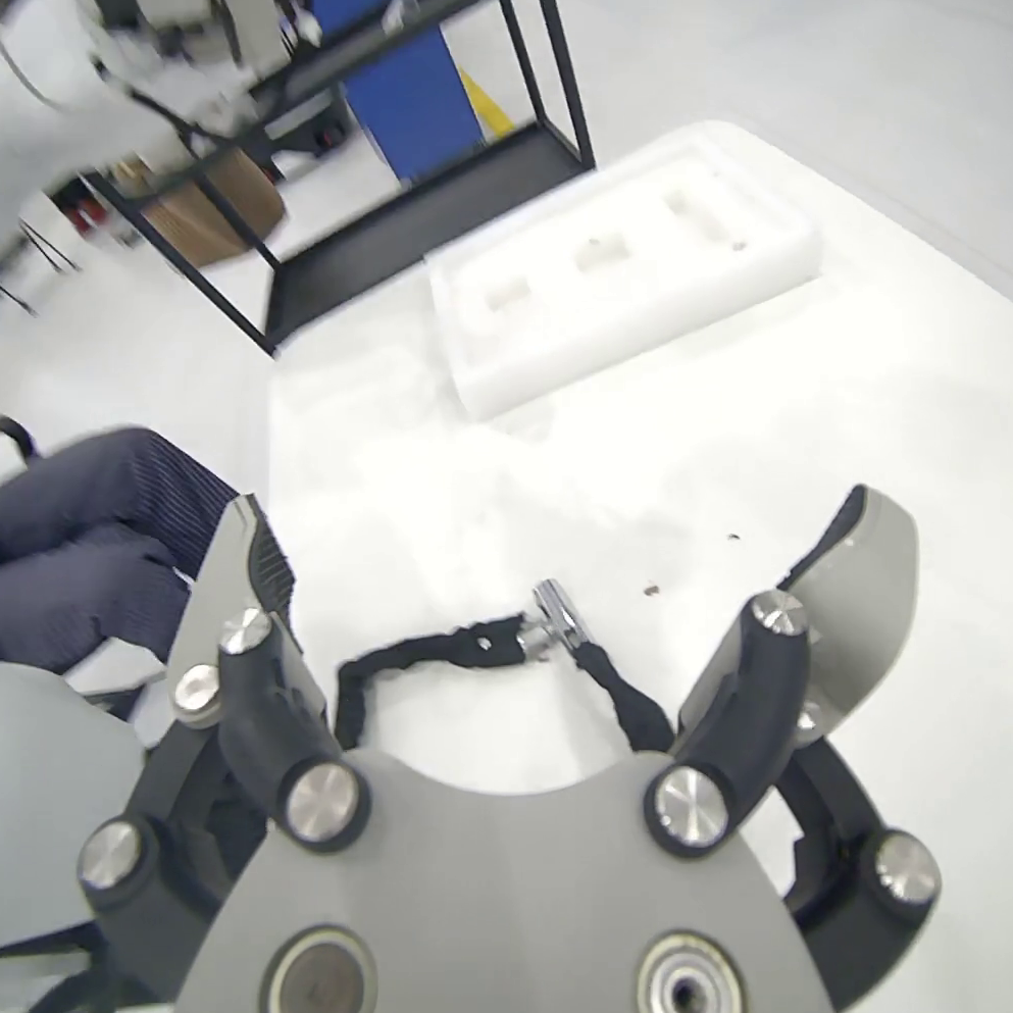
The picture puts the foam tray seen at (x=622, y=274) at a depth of 0.402 metres.
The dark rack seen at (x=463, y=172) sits 1.079 metres from the camera.
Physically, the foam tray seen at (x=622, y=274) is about 0.305 metres in length.
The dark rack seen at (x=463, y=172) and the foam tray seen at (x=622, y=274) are 0.869 metres apart.
